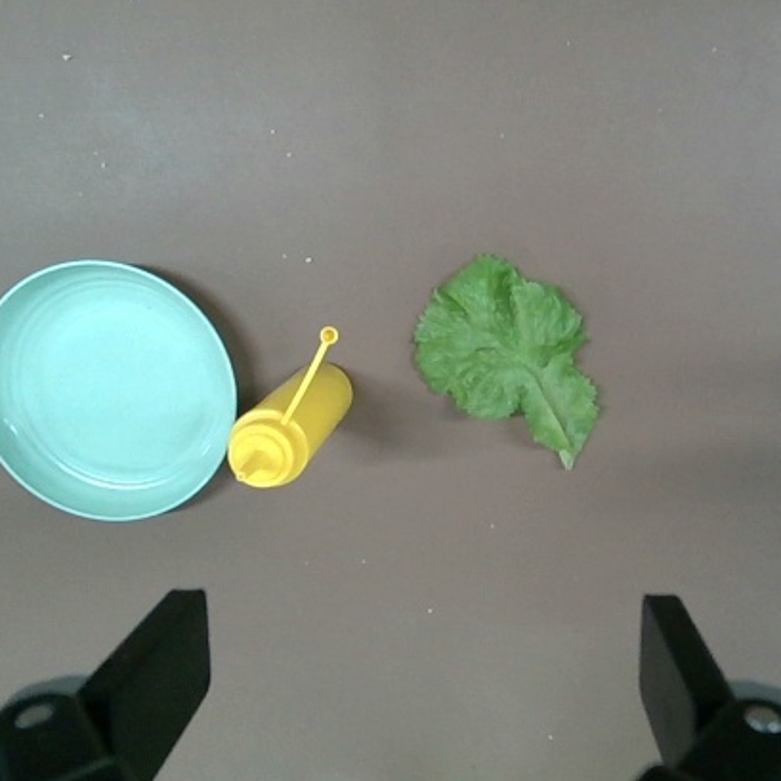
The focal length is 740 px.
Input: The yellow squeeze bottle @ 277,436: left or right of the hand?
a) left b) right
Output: a)
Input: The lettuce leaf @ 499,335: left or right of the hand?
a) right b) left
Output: a)
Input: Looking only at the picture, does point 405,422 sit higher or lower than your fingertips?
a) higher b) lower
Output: a)
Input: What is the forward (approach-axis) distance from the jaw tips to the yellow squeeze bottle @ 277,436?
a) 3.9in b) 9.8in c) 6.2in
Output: b)
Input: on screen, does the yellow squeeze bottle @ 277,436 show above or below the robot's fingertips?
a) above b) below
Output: a)
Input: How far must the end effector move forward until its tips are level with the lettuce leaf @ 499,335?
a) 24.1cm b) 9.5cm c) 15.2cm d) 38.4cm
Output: d)
